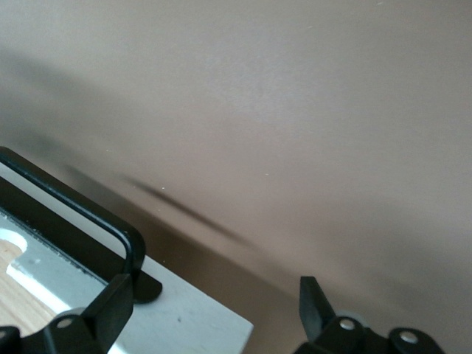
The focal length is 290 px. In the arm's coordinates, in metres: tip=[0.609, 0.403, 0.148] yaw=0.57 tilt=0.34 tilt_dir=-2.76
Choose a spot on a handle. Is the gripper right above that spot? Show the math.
Handle: at (74, 206)
Where the gripper would land: (271, 227)
Error right in the image ≈ -0.104 m
Error up in the image ≈ 0.039 m
Image right, in the arm's axes = (cos(yaw), sin(yaw)) = (cos(0.57), sin(0.57)) = (0.842, 0.540)
Image up, in the arm's axes = (-sin(yaw), cos(yaw)) = (-0.540, 0.842)
Move = error right × image right + error up × image up = -0.104 × (0.842, 0.540) + 0.039 × (-0.540, 0.842) = (-0.109, -0.023) m
Goal = tip + move = (0.609, 0.403) + (-0.109, -0.023) = (0.500, 0.380) m
Distance to move = √((-0.109)² + (-0.023)²) = 0.111 m
Lined up (within 0.02 m)? 0.111 ≥ 0.02, so no
